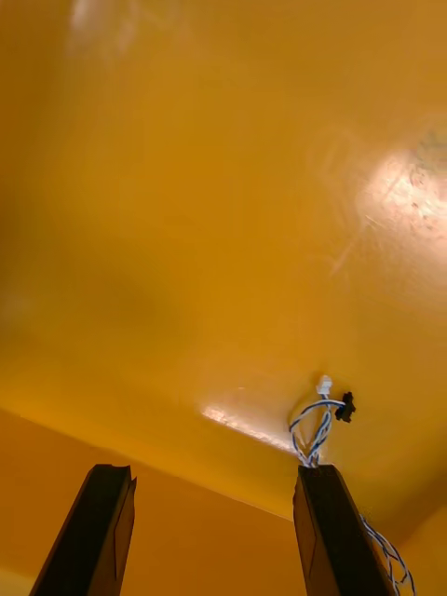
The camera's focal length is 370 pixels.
How far is point 20,213 from me, looking through this camera?
[A] 15 cm [B] 29 cm
[A] 15 cm
How far would I have to move to get from point 259,295 to point 23,545 in a straight line?
[A] 27 cm [B] 14 cm
[B] 14 cm
what is distance of point 387,183 to the camera
[A] 32 cm [B] 7 cm [C] 14 cm [D] 3 cm
[C] 14 cm
